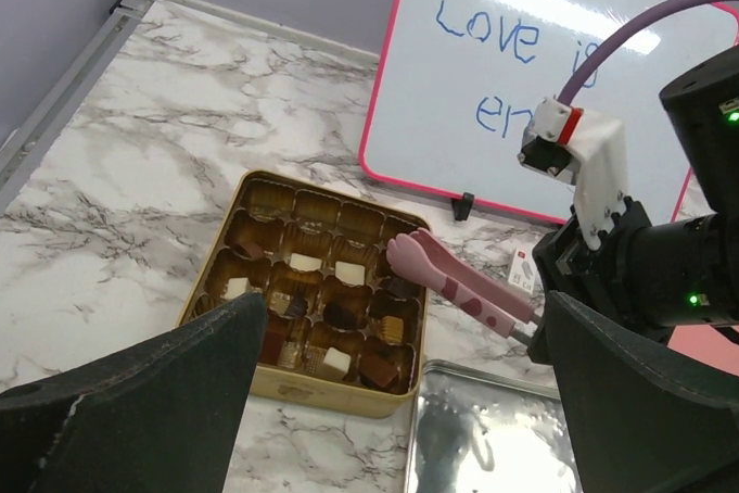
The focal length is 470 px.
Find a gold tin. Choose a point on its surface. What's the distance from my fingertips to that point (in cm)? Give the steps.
Where the fingertips would meet: at (403, 302), depth ~ 14.9 cm
Gold tin: at (292, 217), depth ~ 43.9 cm
Ahead = object depth - fingertip depth = 43.9 - 14.9 = 29.0 cm
Right of the fingertips ~ -11.8 cm
Down from the fingertips ~ -4.2 cm
Total distance = sqrt(ahead**2 + right**2 + down**2) = sqrt(29.0**2 + (-11.8)**2 + (-4.2)**2) = 31.6 cm
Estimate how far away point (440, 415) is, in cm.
41.3
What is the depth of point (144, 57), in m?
0.525
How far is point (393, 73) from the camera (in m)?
0.495
